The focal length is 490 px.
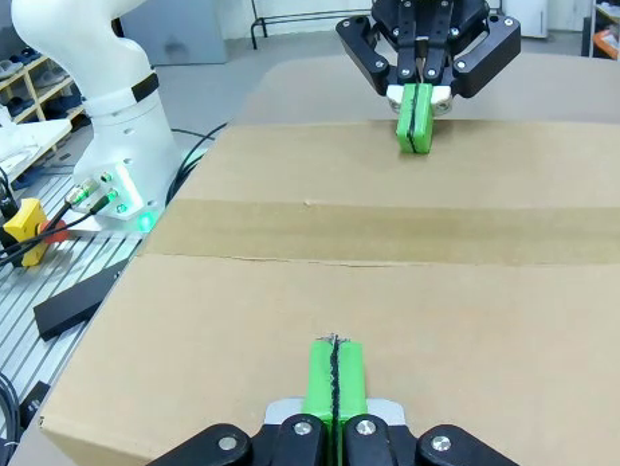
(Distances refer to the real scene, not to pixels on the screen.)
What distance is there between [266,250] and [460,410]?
0.377 feet

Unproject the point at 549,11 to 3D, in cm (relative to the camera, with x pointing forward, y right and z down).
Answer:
(346.0, 201.4, -186.5)

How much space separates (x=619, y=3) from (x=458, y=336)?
334.0 cm

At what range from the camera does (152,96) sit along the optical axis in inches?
25.71

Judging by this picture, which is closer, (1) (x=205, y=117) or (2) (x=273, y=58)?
(1) (x=205, y=117)

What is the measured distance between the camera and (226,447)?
95 mm

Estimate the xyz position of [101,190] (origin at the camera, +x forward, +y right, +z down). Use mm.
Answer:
(691, -316, -65)

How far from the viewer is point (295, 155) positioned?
0.974 ft

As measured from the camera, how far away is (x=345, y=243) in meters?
0.212

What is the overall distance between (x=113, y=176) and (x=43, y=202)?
0.793 feet

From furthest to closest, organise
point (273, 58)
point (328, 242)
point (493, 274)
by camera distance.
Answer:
point (273, 58) → point (328, 242) → point (493, 274)

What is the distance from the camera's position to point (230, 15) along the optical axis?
395.0cm

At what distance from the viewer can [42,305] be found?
0.571 m

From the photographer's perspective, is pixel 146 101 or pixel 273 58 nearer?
pixel 146 101

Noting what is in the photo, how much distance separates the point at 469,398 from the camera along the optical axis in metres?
0.143

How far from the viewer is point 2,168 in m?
0.823

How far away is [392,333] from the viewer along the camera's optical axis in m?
0.169

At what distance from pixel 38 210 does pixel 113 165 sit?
0.475 feet

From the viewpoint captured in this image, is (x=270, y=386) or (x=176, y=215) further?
(x=176, y=215)

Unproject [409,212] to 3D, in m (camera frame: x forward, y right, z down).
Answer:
(0.222, 0.046, -0.009)

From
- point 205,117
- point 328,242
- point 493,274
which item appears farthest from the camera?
point 205,117

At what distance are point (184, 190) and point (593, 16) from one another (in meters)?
3.384

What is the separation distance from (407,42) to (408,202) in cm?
11.8
